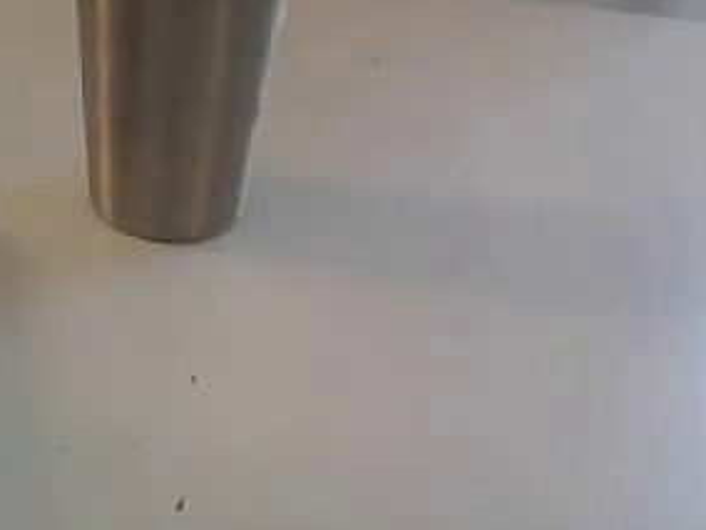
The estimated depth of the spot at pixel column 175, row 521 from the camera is 34 centimetres.
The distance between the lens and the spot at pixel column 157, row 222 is 46 centimetres.
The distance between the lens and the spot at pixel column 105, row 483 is 35 centimetres.
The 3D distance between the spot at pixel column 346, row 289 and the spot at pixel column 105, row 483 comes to 14 centimetres.
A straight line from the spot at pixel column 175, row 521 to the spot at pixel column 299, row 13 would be 41 centimetres long.
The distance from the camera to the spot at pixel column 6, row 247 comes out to 45 centimetres.
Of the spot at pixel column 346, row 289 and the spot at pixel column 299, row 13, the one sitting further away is the spot at pixel column 299, row 13.
